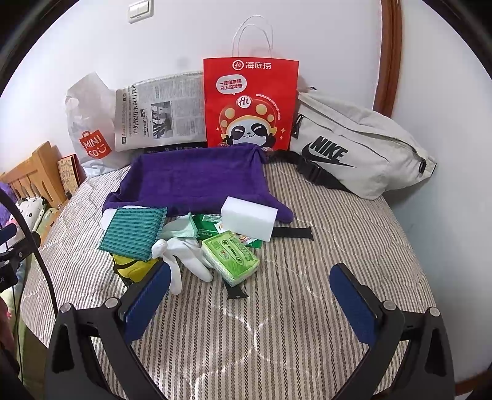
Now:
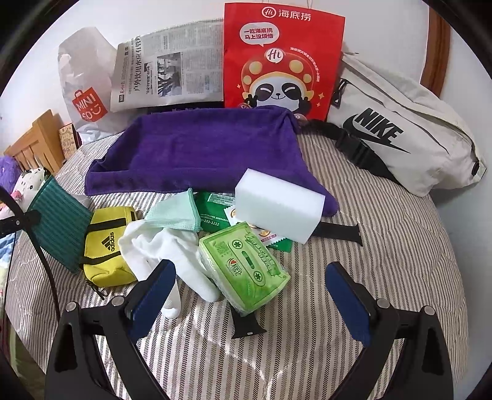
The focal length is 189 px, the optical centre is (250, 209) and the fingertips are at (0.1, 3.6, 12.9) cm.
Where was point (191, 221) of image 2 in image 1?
[191, 231]
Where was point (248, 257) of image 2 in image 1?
[232, 249]
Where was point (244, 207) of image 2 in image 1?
[227, 222]
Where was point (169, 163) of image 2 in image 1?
[170, 194]
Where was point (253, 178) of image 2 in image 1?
[232, 202]
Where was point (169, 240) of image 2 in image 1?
[180, 244]
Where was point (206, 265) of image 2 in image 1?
[206, 256]
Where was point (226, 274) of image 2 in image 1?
[220, 259]
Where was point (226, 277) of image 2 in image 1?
[219, 260]
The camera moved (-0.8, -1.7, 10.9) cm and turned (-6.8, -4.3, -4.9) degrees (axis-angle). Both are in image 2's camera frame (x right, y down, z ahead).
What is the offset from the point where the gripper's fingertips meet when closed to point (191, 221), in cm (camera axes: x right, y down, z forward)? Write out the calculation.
In image 1: (191, 231)
Lens distortion: too large to triangulate
Estimated depth: about 18.7 cm
Right of the camera: about -6.0 cm
Down from the camera: about 1.2 cm
Offset = (right, down, depth) - fingertips = (-6.0, 1.2, 18.7) - (0.1, 3.6, 12.9) = (-6.1, -2.4, 5.8) cm
Would closing now pinch that exact spot? no
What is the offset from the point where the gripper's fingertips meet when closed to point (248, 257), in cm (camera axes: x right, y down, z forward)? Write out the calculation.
In image 1: (232, 249)
Lens distortion: small
With the camera's turn undone = (232, 249) rotated by (6.8, 4.3, 4.9) degrees = (244, 225)
Parallax in y = 225 - 257 = -32 px
Pixels from centre = 225 - 209 = 16 px
Depth = (focal length * move down - pixels from centre * move ahead) / parallax = (189 * (-1.7) - 16 * 10.9) / (-32) = (-321.3 - 174.4) / (-32) = -495.7 / (-32) = 15.5 cm
Right of the camera = (x - centre x) * depth / focal length = (248 - 250) * 15.5 / 189 = -0.2 cm
Down from the camera = (y - centre y) * depth / focal length = (257 - 209) * 15.5 / 189 = 3.9 cm
Offset = (right, down, depth) - fingertips = (-0.2, 3.9, 15.5) - (0.1, 3.6, 12.9) = (-0.3, 0.3, 2.6) cm
Would closing now pinch that exact spot? no
